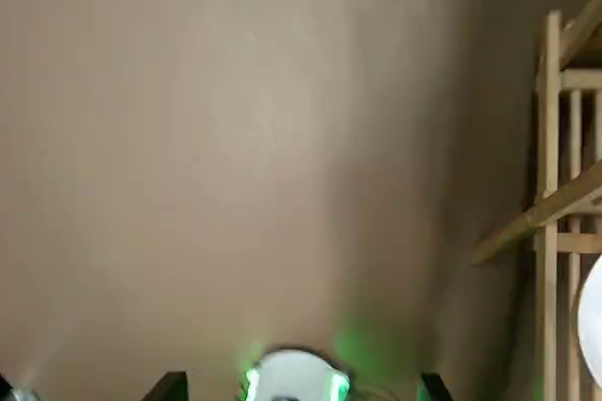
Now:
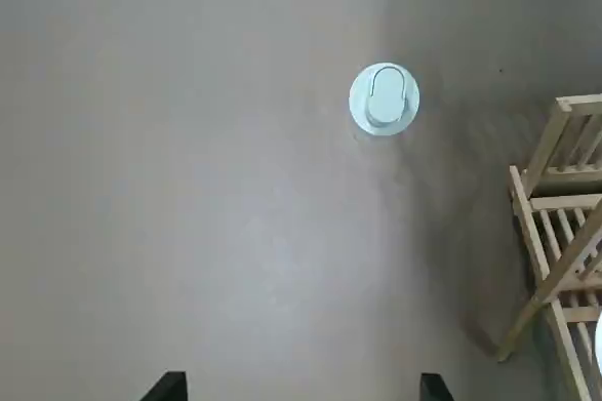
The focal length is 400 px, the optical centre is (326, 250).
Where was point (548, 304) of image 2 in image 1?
[541, 227]
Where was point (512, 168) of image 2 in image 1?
[551, 19]
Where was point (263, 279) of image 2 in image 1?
[200, 144]
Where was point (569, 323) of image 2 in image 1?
[560, 253]
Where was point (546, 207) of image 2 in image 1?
[582, 85]
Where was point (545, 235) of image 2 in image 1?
[567, 127]
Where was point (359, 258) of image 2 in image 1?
[321, 129]
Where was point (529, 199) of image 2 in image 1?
[563, 70]
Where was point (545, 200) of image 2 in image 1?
[584, 74]
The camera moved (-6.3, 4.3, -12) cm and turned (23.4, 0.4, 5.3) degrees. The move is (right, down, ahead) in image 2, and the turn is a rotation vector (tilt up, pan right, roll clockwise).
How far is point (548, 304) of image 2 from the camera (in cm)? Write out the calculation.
In image 1: (541, 227)
Lens distortion: small
With the camera's turn undone = (541, 227) rotated by (-23.4, -0.4, -5.3) degrees = (553, 374)
Shift in y = 374 - 304 = 70 px
Pixels from centre = 374 - 250 = 124 px
Depth = (focal length · move down - pixels from centre · move ahead) / shift = (400 · 4.3 - 124 · (-12)) / 70 = (1720 - (-1488)) / 70 = 3208 / 70 = 45.8 cm
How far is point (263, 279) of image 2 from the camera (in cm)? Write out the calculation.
In image 1: (200, 144)
Lens distortion: small
With the camera's turn undone = (200, 144) rotated by (-23.4, -0.4, -5.3) degrees = (198, 322)
Shift in x = 198 - 263 = -65 px
Pixels from centre = 198 - 326 = -128 px
Depth = (focal length · move right - pixels from centre · move ahead) / shift = (400 · (-6.3) - (-128) · (-12)) / (-65) = (-2520 - 1536) / (-65) = -4056 / (-65) = 62.4 cm
